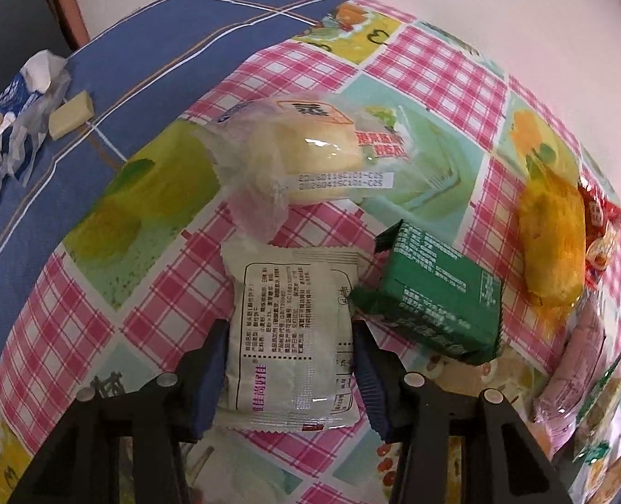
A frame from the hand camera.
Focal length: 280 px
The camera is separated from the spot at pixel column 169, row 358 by 11.5 cm.
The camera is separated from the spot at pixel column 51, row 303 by 10.9 cm.
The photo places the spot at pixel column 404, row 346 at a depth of 13.0 cm.
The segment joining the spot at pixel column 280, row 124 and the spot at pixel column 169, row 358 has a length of 11.6 cm.
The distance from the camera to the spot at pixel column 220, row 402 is 9.5 cm.
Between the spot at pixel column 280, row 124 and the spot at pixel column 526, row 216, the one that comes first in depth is the spot at pixel column 280, row 124.
